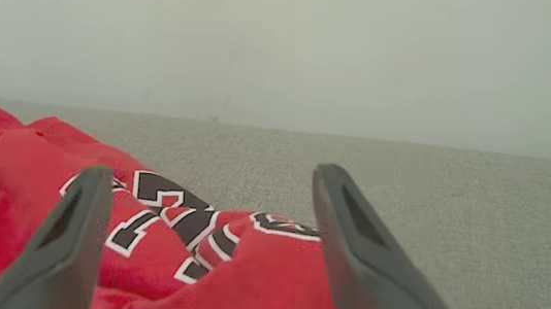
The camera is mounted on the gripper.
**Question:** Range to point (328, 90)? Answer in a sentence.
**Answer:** The range from the camera to point (328, 90) is 55.3 cm.

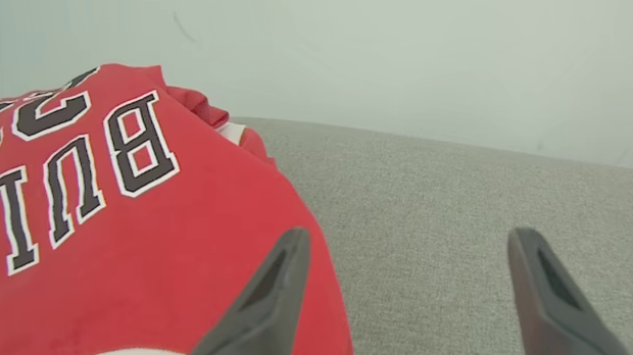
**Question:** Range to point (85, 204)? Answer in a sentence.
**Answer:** The range from the camera to point (85, 204) is 22.4 cm.

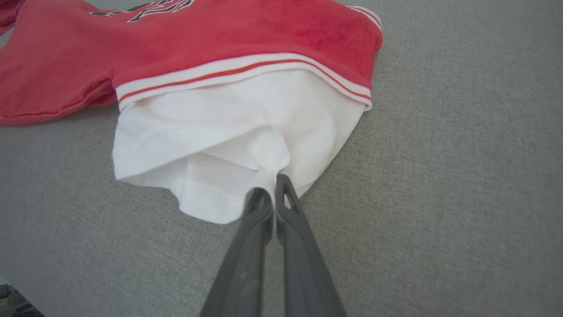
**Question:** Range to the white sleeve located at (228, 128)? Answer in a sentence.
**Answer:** The range from the camera to the white sleeve located at (228, 128) is 10.3 cm.

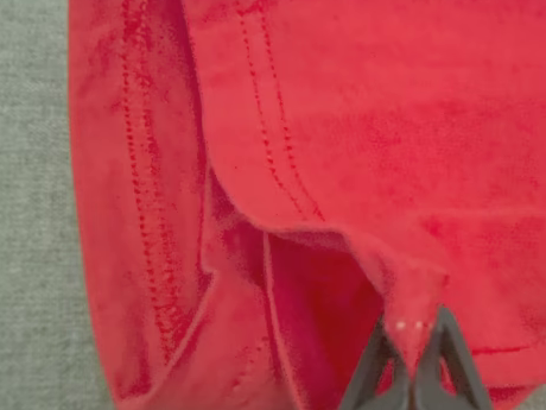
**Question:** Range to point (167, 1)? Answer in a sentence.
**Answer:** The range from the camera to point (167, 1) is 14.8 cm.

